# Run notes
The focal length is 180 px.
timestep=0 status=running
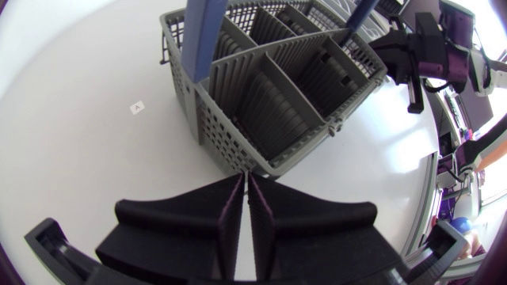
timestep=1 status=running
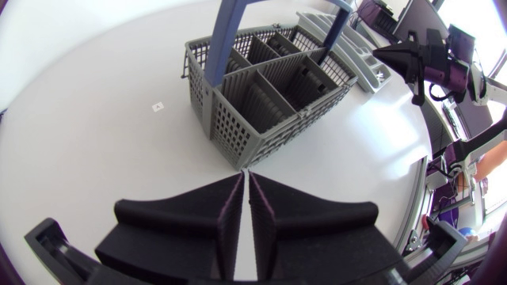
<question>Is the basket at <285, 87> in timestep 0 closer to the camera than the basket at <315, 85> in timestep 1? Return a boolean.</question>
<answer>true</answer>
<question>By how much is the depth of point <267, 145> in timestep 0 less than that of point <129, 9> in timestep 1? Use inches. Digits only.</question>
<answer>7.1</answer>
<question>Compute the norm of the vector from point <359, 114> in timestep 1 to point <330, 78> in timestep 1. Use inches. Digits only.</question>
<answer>8.4</answer>
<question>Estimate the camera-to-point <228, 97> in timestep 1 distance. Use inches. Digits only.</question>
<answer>7.9</answer>
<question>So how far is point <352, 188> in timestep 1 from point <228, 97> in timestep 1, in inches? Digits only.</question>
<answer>10.5</answer>
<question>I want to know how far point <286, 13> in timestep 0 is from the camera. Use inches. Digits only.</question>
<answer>7.7</answer>
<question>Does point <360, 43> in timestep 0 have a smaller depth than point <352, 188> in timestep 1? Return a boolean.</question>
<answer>true</answer>
